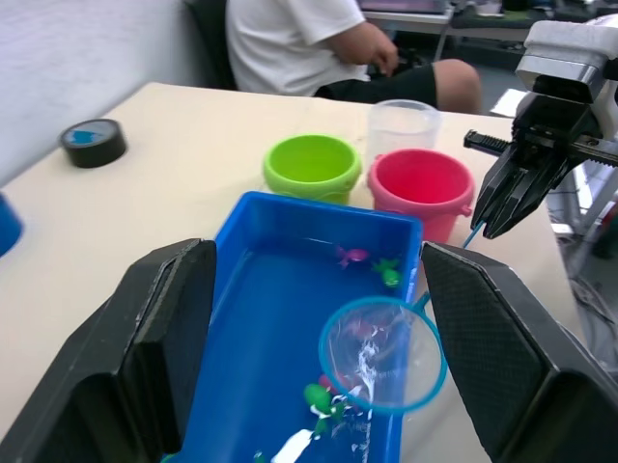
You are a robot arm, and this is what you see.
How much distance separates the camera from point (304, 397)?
11.8 in.

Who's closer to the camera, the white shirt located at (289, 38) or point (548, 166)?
Point (548, 166).

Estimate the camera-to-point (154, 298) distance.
2.6 in.

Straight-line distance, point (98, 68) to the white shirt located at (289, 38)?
17.0 in.

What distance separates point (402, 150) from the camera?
17.3 in.

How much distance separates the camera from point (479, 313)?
2.8 in.

